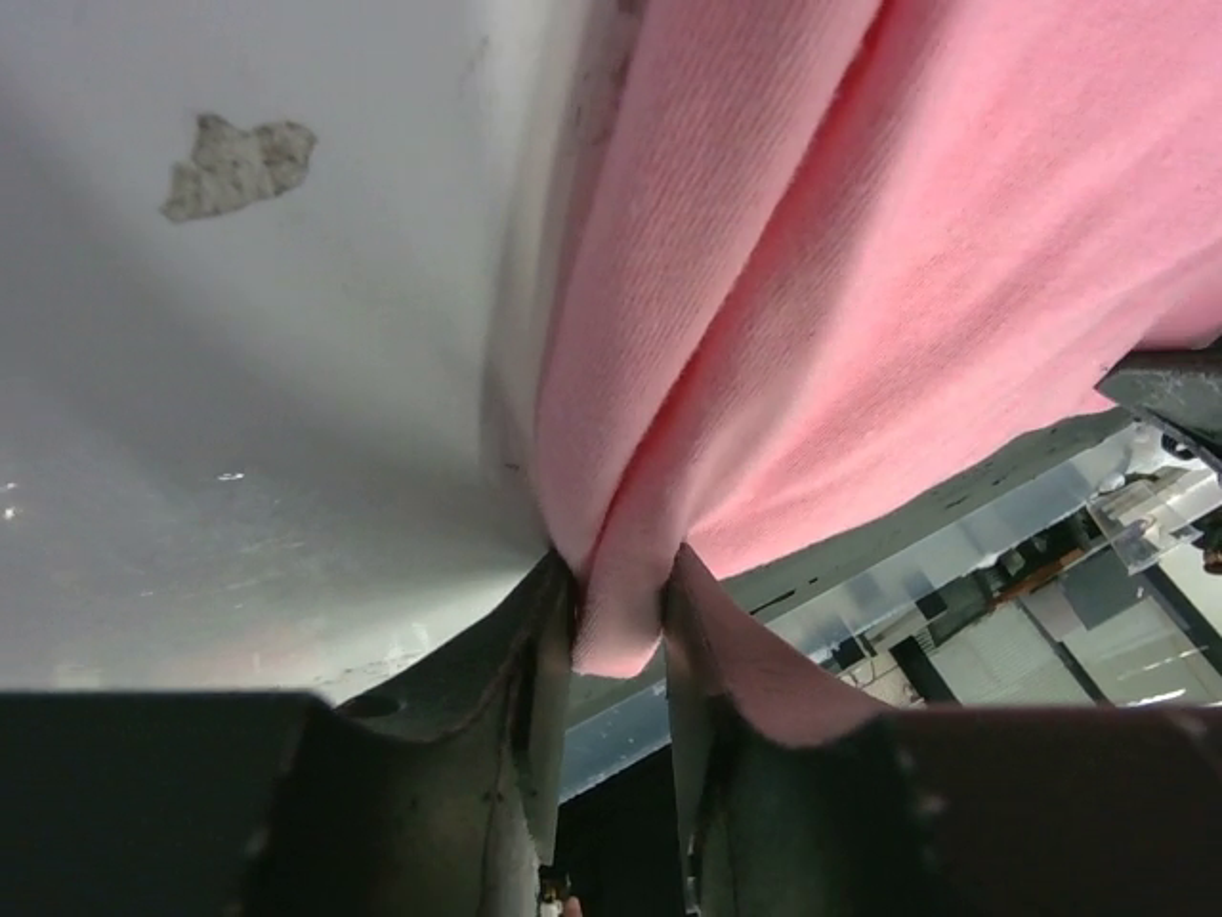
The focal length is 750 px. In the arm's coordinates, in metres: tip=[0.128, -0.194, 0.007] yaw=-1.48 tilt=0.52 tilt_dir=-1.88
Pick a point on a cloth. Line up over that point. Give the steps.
Cloth: pixel (884, 228)
Spot straight below the gripper: (613, 555)
Offset right in the image ≈ 0.030 m
Offset up in the image ≈ 0.081 m
Image right, in the arm's axes = (cos(yaw), sin(yaw)) = (cos(-1.48), sin(-1.48)) = (0.091, -0.996)
Image up, in the arm's axes = (-sin(yaw), cos(yaw)) = (0.996, 0.091)
Move = offset right * image right + offset up * image up = 0.030 * (0.091, -0.996) + 0.081 * (0.996, 0.091) = (0.083, -0.023) m
Target = tip + move = (0.128, -0.194) + (0.083, -0.023) = (0.211, -0.217) m
Distance to move = sqrt(0.083^2 + (-0.023)^2) = 0.086 m
Lined up to begin with (within 0.02 m)? 0.086 >= 0.02, so no
